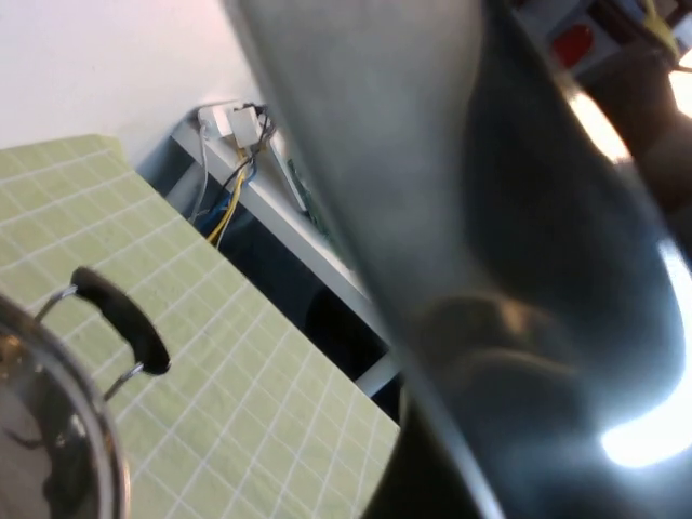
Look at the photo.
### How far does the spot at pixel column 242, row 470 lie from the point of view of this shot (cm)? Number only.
57.4

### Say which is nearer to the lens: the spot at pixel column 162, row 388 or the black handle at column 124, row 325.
black handle at column 124, row 325

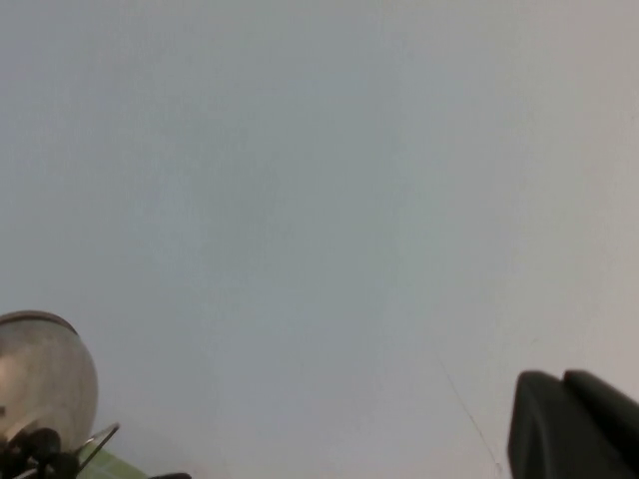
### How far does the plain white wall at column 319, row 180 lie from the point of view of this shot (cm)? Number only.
58.5

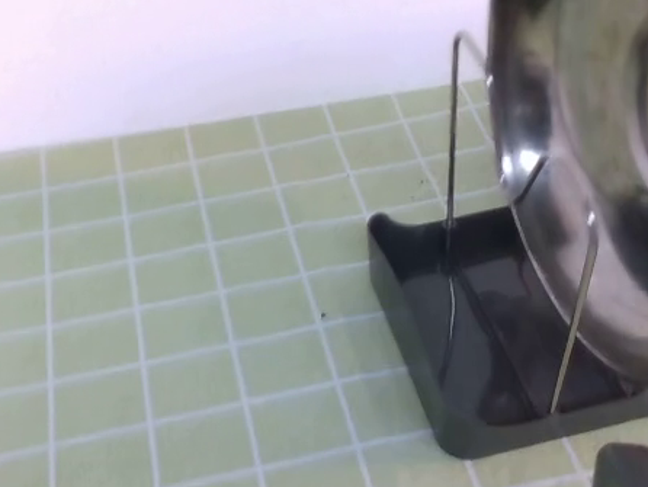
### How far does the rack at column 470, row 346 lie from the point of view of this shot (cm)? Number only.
47.6

